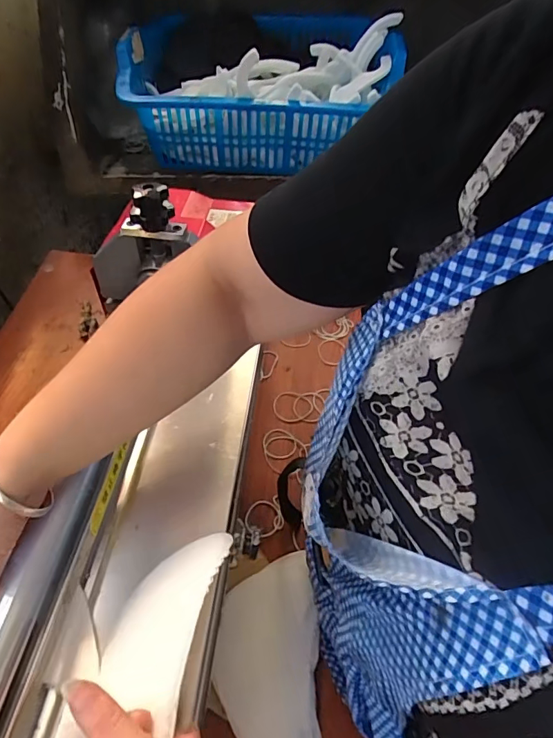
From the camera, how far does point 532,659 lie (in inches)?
7.67

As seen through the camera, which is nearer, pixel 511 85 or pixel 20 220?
pixel 511 85

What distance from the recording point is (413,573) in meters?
0.236

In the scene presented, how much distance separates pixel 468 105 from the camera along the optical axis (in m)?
0.196

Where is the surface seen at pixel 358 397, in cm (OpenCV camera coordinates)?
(4.5, 1.5, 26.0)

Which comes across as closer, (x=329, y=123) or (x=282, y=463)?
(x=282, y=463)

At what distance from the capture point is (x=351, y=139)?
0.897 ft

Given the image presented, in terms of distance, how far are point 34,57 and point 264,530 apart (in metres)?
1.170

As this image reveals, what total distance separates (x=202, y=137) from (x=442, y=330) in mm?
820

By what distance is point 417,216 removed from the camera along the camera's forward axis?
21.9 centimetres

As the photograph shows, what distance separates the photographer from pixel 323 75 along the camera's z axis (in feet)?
2.811

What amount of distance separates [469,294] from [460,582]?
0.127m

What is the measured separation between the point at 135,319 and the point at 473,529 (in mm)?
239

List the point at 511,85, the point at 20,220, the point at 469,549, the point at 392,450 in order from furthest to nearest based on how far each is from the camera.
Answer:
the point at 20,220 > the point at 392,450 > the point at 469,549 > the point at 511,85

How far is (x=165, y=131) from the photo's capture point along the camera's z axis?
0.855 meters

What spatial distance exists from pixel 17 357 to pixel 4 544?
19.34 inches

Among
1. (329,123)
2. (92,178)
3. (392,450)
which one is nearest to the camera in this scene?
(392,450)

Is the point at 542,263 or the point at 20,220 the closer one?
the point at 542,263

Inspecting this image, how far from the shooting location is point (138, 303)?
1.056ft

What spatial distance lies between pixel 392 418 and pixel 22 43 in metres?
1.228

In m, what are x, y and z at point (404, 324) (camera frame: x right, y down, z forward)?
(0.067, -0.025, 0.245)

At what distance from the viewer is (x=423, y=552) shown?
23.4 cm

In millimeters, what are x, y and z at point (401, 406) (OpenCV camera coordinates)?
(63, 18, 240)
